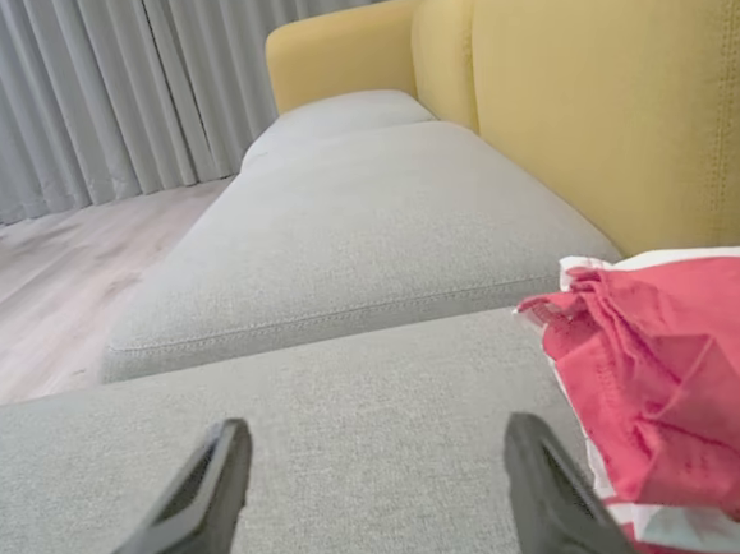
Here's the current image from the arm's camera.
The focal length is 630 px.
From the viewpoint of this photo, point column 102, row 123 is 3.6 meters away.
From the viewpoint of this photo, point column 435, row 95 is 2.0 meters away.
From the viewpoint of this photo, point column 681, row 9 is 0.5 meters away.
From the viewpoint of this photo, point column 187, row 37 is 3.5 meters away.
From the viewpoint of this photo, point column 61, row 234 is 3.1 meters away.
Checking point column 626, row 494 against point column 492, row 502, the one with less depth is point column 626, row 494.
The direct distance between point column 681, row 9 and point column 102, row 123 works out to 3.5 meters.
